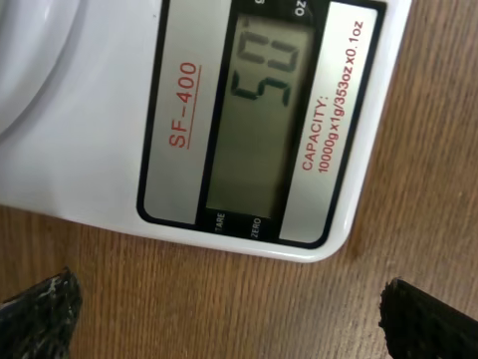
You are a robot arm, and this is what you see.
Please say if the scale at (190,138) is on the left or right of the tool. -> left
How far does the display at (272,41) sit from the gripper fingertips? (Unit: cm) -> about 7.1 centimetres
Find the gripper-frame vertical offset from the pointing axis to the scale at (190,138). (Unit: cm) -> up: 4.4 centimetres
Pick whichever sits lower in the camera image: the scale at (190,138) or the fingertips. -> the fingertips
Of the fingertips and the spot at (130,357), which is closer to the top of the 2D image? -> the fingertips
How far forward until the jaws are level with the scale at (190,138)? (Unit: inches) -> about 0.5 inches
